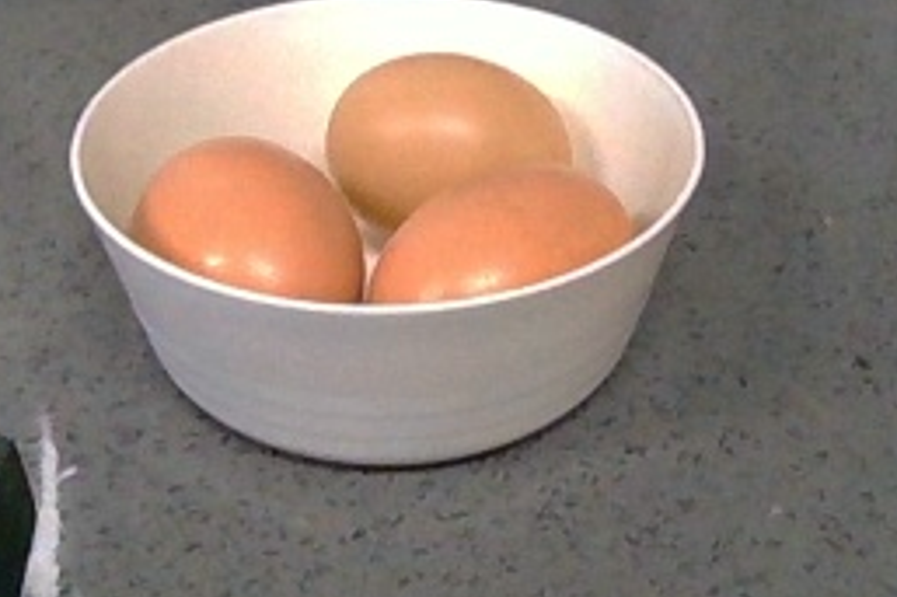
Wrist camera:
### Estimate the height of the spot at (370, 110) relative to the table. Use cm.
Approximately 4cm

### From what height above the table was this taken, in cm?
Approximately 18cm

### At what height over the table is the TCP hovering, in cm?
Approximately 11cm

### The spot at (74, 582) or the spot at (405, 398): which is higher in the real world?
The spot at (405, 398)

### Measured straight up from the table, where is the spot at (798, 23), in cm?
Approximately 0cm

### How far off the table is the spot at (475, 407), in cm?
Approximately 2cm

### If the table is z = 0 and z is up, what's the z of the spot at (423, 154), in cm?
Approximately 3cm

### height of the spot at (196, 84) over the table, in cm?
Approximately 4cm

